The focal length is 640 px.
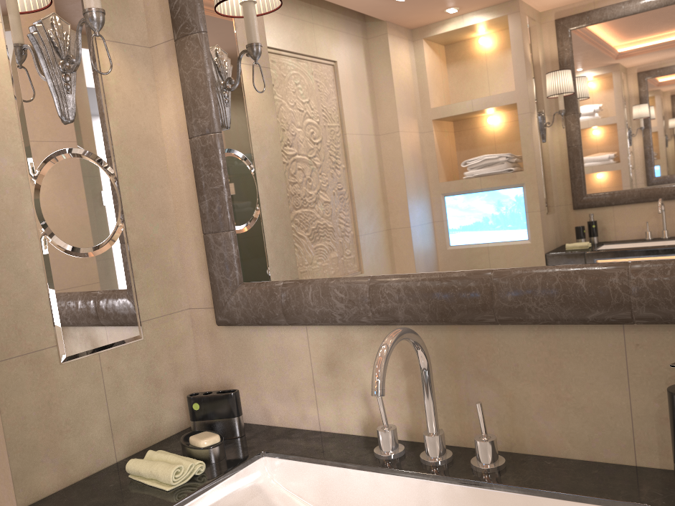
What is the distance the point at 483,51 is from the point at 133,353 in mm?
972

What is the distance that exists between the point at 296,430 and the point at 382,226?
1.71 feet

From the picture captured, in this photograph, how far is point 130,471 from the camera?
1.26 m

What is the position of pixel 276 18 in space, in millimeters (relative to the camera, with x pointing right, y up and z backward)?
(-124, 476, -1299)

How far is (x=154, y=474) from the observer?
3.99 feet

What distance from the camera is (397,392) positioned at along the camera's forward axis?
1.28 metres

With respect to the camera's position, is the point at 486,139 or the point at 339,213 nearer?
the point at 486,139

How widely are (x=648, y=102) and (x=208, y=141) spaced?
2.91 ft

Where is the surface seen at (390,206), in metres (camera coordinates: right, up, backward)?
(0.10, 0.09, -1.21)

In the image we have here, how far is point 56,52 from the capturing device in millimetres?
1299

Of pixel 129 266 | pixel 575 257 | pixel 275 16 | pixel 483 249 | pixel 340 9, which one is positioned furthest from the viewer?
pixel 129 266

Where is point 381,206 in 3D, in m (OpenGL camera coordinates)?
(0.08, 0.09, -1.22)

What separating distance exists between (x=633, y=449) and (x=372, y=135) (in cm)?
71

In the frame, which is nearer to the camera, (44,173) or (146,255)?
(44,173)

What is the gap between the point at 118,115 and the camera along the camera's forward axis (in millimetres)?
1444

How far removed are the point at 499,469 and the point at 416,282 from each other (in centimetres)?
36

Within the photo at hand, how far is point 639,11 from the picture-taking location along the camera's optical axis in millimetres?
945

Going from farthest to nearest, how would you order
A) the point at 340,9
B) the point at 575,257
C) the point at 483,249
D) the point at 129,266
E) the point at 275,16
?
the point at 129,266 > the point at 275,16 > the point at 340,9 > the point at 483,249 > the point at 575,257

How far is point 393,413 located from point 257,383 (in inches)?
14.2

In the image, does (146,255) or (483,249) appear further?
(146,255)

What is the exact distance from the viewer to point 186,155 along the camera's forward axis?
1.51 m

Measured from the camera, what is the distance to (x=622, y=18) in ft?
3.14

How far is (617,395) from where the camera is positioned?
1051mm
